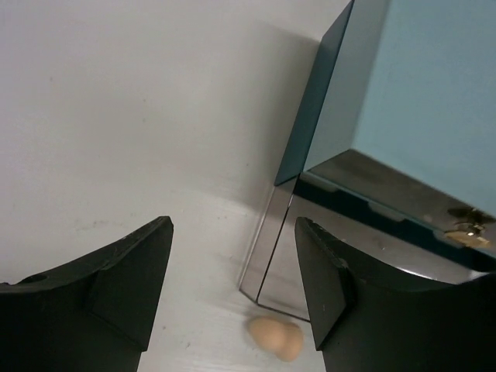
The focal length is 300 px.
> The gripper stays where it is. In which sideways direction in the picture should the peach egg-shaped sponge near (277, 337) be moved to line up with it?
left
> Is the robot's gripper left of the drawer near (267, 248) in this frame? Return a boolean.
true
> The drawer near (267, 248) is where the box near (418, 84) has to end up. Which way does it move, left or right?
left
> In the image, to move the drawer near (267, 248) to the box near (418, 84), is the direction down or up?
up
> With the peach egg-shaped sponge near (277, 337) as the fixed target, is the drawer near (267, 248) moved down or up in the image?
down
